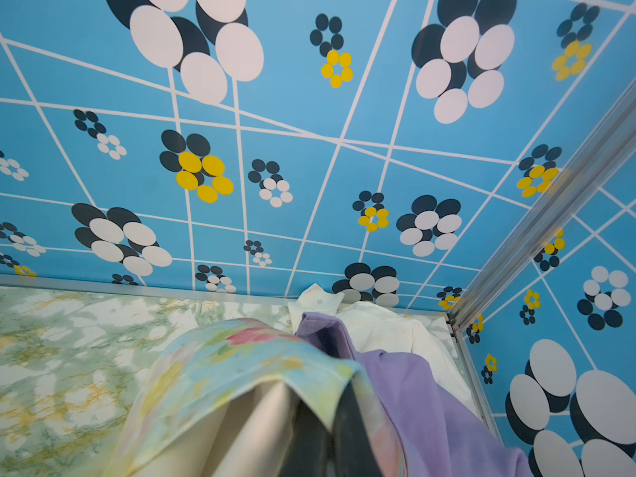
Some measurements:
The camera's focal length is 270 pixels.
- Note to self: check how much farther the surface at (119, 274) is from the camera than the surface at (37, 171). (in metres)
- Around 0.161 metres.
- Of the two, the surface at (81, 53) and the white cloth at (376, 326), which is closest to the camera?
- The surface at (81, 53).
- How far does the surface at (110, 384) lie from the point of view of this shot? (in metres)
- Around 0.446 metres.
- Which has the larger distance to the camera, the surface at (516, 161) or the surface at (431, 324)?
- The surface at (431, 324).
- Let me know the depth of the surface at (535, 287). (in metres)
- Around 0.461 metres.
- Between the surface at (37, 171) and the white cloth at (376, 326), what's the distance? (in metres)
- Around 0.597 metres.
